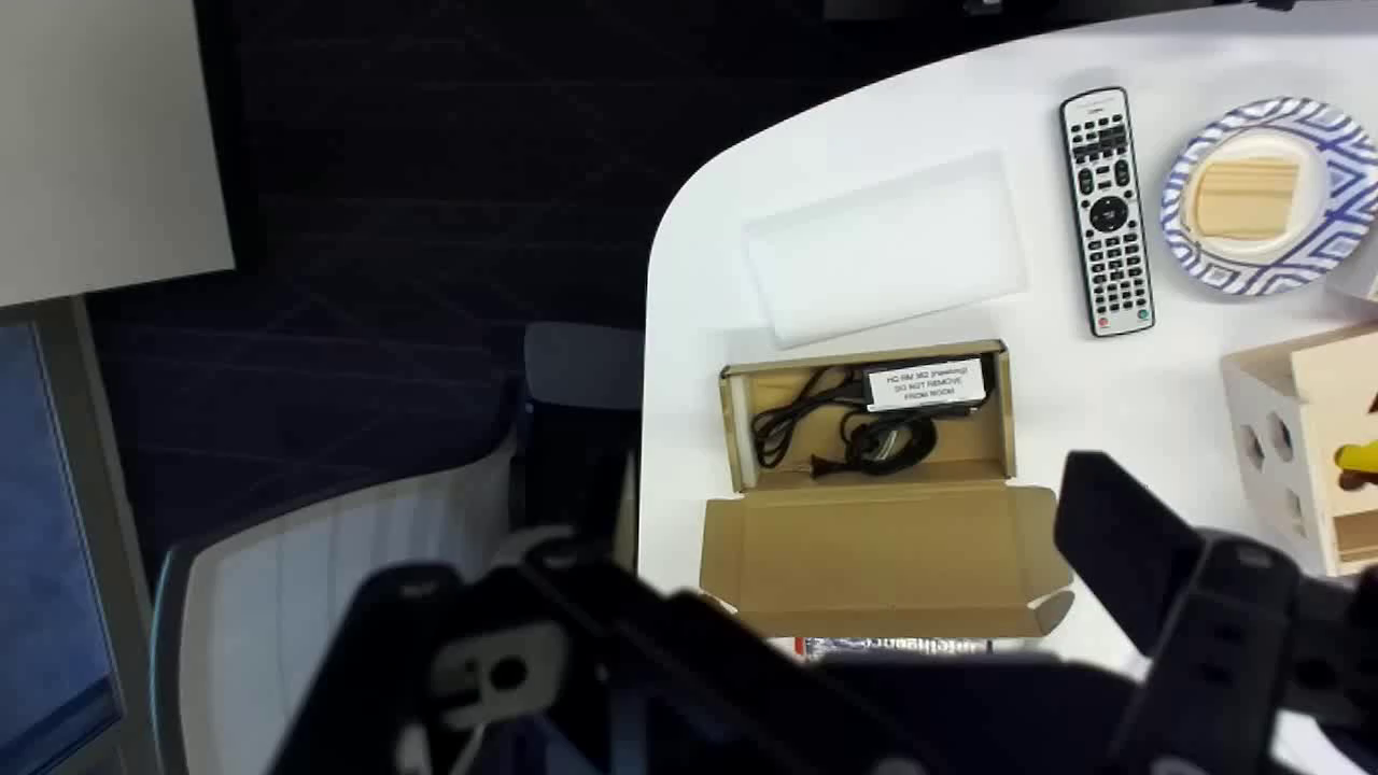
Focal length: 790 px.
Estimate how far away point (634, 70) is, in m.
1.453
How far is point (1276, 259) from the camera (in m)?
0.653
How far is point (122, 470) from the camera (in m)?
2.014
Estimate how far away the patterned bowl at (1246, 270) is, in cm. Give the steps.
Real span ≈ 15.5 cm
Edge pixels: (1269, 99), (1269, 294)
Span in pixels = 294 - 99 = 195 px
Distance from the camera = focal length · real span / span in pixels = 790 · 15.5 / 195 = 62.8 cm
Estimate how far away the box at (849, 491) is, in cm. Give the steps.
Real span ≈ 26.9 cm
Edge pixels: (743, 494), (1042, 487)
Span in pixels = √((1042 - 743)² + (494 - 487)²) = 299 px
Distance from the camera = focal length · real span / span in pixels = 790 · 26.9 / 299 = 71.1 cm
